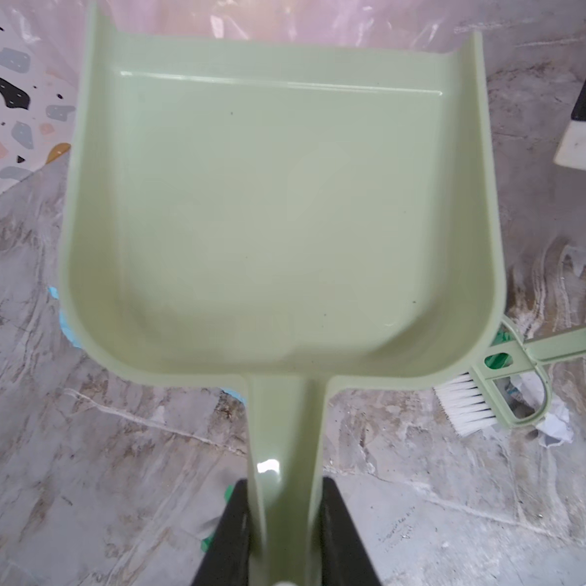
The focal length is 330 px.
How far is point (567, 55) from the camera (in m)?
0.368
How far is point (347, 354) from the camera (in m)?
0.109
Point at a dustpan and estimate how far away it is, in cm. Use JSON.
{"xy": [275, 204], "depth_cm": 11.4}
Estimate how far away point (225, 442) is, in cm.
34.1
